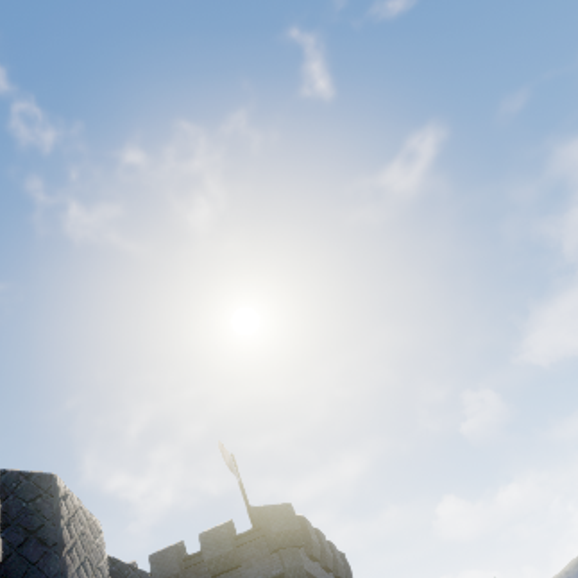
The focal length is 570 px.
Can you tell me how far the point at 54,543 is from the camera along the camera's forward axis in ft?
13.9

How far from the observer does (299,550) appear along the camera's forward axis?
78.2 ft

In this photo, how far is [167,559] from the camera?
915 inches

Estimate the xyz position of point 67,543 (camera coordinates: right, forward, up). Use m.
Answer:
(-1.85, 4.34, -2.14)

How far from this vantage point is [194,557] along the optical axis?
23.6 meters

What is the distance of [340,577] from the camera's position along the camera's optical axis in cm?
2878

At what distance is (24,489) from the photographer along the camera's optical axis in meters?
4.55

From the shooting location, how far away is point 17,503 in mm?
4464

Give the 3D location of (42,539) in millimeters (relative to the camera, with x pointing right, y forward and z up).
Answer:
(-2031, 4255, -2079)

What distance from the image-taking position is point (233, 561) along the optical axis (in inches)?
893

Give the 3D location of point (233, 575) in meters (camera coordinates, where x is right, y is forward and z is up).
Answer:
(-2.39, 22.67, -12.05)

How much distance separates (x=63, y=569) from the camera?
4111 millimetres
